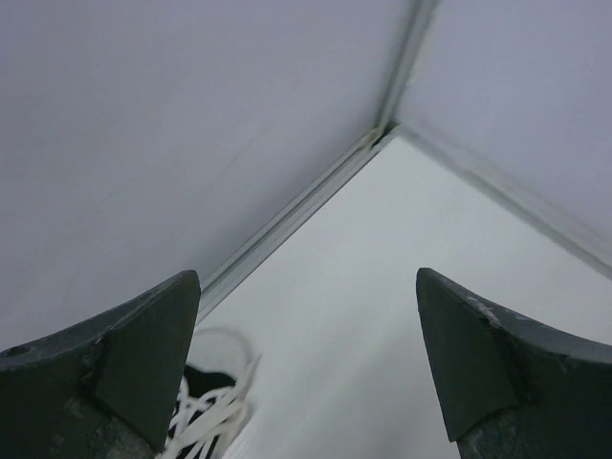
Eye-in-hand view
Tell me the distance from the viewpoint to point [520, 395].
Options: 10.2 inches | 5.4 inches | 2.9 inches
2.9 inches
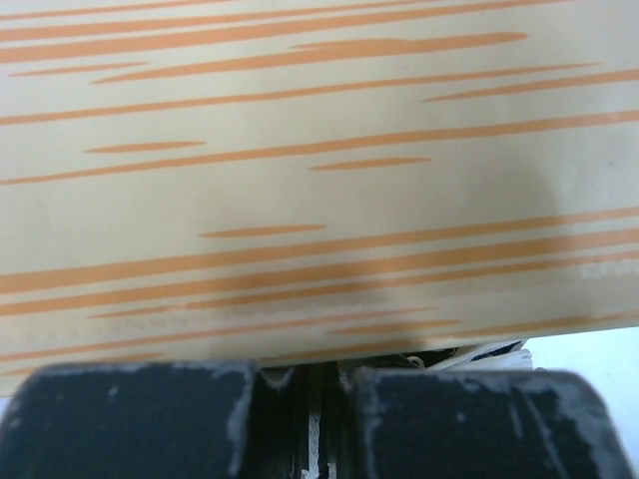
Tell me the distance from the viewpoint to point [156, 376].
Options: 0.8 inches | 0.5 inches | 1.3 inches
1.3 inches
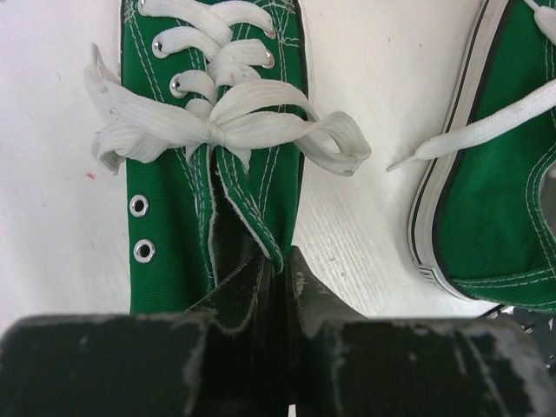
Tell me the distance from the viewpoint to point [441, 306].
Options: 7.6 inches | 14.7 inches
7.6 inches
